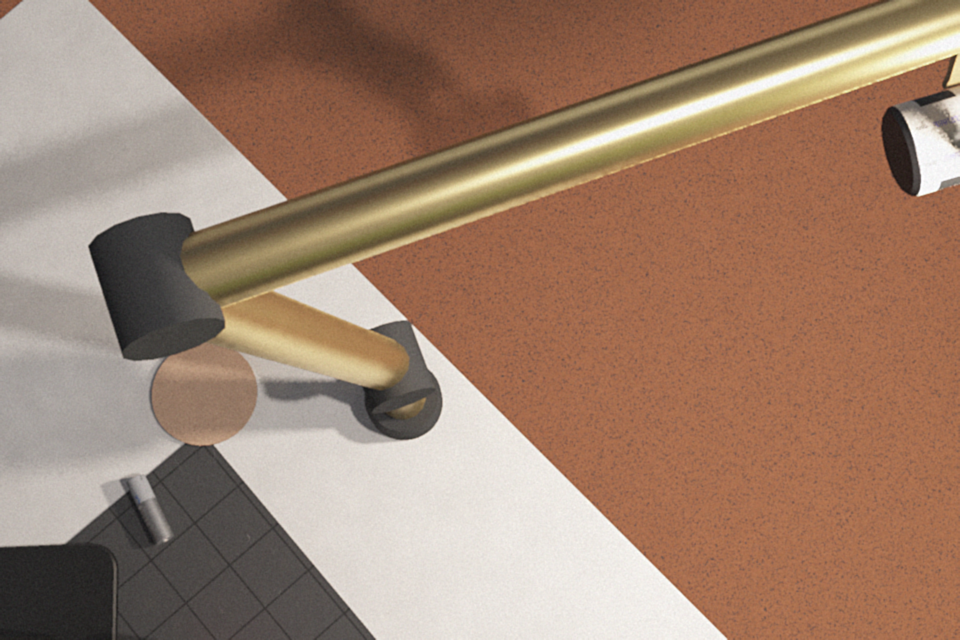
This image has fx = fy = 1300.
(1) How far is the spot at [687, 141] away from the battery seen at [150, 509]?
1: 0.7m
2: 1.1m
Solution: 1
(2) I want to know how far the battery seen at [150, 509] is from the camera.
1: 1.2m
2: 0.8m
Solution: 1
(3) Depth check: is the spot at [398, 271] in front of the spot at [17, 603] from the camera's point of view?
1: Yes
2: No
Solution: 2
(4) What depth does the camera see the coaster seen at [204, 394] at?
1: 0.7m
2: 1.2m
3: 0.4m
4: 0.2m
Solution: 2
